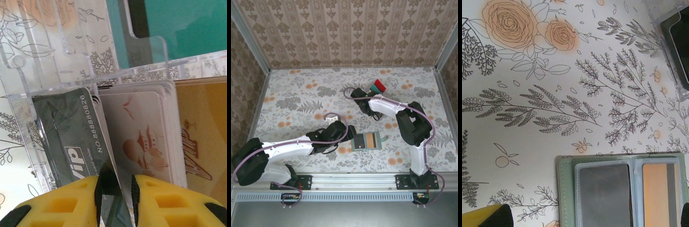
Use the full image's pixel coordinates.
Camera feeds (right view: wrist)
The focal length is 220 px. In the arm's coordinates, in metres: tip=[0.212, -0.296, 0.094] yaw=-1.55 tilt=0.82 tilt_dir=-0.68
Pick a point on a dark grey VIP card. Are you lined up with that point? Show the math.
Dark grey VIP card: at (604, 212)
Going straight down, the gripper lands at: (533, 194)
Offset right in the picture ≈ 0.056 m
Offset up in the picture ≈ -0.017 m
Picture right, in the arm's axes = (cos(yaw), sin(yaw)) = (cos(-1.55), sin(-1.55)) = (0.021, -1.000)
Picture up, in the arm's axes = (-sin(yaw), cos(yaw)) = (1.000, 0.021)
Move = offset right · picture right + offset up · picture up = 0.056 · (0.021, -1.000) + (-0.017) · (1.000, 0.021) = (-0.016, -0.056) m
Target = tip + move = (0.212, -0.296) + (-0.016, -0.056) = (0.196, -0.352) m
Distance to move = √((-0.016)² + (-0.056)²) = 0.058 m
Lined up (within 0.02 m)? 0.058 ≥ 0.02, so no
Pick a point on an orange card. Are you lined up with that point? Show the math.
Orange card: at (660, 207)
Going straight down, the gripper lands at: (533, 194)
Offset right in the picture ≈ 0.125 m
Offset up in the picture ≈ -0.022 m
Picture right, in the arm's axes = (cos(yaw), sin(yaw)) = (cos(-1.55), sin(-1.55)) = (0.021, -1.000)
Picture up, in the arm's axes = (-sin(yaw), cos(yaw)) = (1.000, 0.021)
Move = offset right · picture right + offset up · picture up = 0.125 · (0.021, -1.000) + (-0.022) · (1.000, 0.021) = (-0.019, -0.125) m
Target = tip + move = (0.212, -0.296) + (-0.019, -0.125) = (0.193, -0.421) m
Distance to move = √((-0.019)² + (-0.125)²) = 0.126 m
Lined up (within 0.02 m)? 0.126 ≥ 0.02, so no
